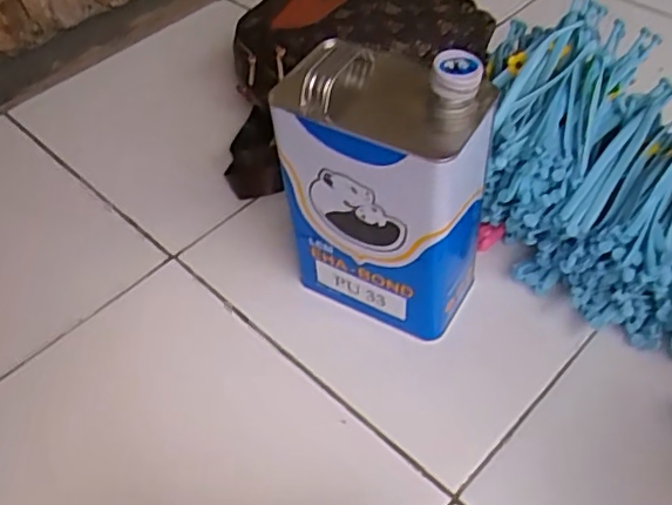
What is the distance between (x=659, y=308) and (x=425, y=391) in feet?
0.768

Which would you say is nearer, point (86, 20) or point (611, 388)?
point (611, 388)

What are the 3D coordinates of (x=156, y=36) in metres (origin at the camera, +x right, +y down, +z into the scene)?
(-0.264, -0.316, 0.997)

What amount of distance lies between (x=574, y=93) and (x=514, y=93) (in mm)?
61

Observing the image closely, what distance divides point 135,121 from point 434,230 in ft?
1.819

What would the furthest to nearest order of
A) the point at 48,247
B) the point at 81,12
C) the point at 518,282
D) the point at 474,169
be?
the point at 81,12 > the point at 48,247 > the point at 518,282 > the point at 474,169

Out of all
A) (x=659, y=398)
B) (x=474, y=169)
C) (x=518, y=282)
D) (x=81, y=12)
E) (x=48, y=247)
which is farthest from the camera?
(x=81, y=12)

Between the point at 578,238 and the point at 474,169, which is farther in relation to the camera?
the point at 578,238

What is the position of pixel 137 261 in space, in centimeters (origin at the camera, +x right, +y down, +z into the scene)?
(-21.9, 1.0, 75.3)

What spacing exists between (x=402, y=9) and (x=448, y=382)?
41.8 cm

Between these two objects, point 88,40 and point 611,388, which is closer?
point 611,388

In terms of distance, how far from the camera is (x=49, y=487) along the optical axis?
0.614 m

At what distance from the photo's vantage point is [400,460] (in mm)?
588

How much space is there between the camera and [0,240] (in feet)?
2.611

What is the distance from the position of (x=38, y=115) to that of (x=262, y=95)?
317 mm

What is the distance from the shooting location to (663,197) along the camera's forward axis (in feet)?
2.034

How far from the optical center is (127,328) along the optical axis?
70.7 cm

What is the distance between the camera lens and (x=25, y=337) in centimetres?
70.8

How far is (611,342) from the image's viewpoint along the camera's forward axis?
0.642 metres

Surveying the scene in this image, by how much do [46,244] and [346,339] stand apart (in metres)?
0.369

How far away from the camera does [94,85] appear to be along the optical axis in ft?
3.112

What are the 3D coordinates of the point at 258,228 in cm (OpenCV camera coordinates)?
(-8.8, -2.7, 76.9)

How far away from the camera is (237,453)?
0.622 meters
